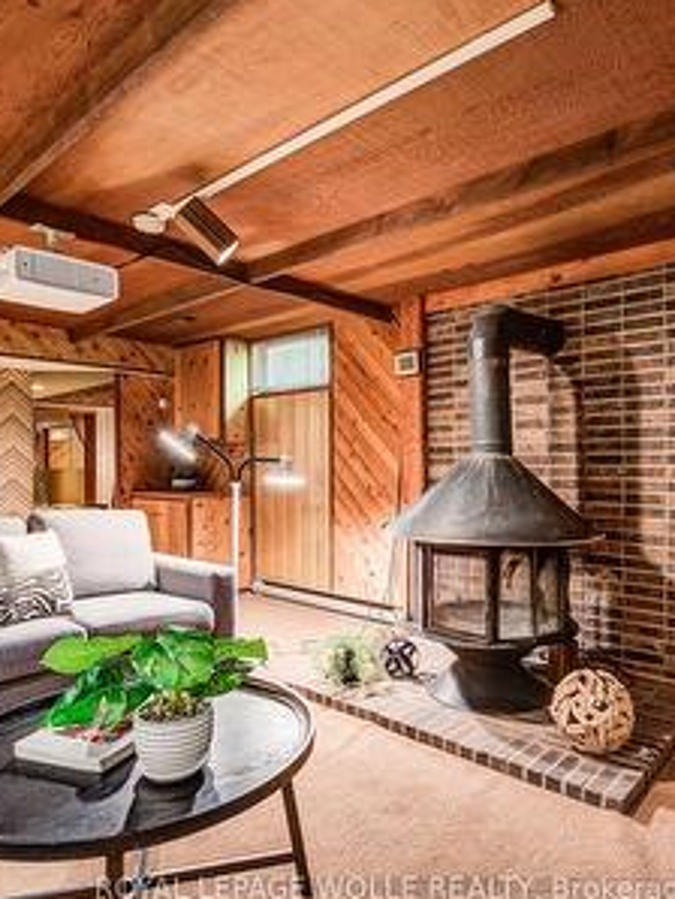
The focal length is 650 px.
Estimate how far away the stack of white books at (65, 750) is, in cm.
155.9
